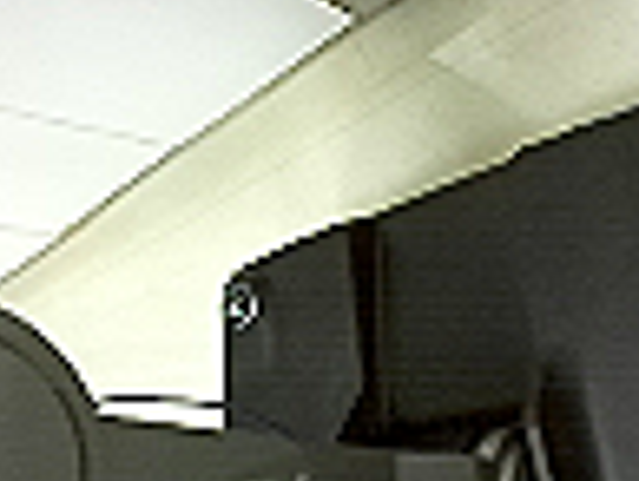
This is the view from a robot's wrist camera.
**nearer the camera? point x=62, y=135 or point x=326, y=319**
Point x=326, y=319 is the nearer one.

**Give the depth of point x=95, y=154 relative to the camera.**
About 116.7 cm from the camera.

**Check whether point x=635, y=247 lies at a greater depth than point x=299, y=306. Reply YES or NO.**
NO

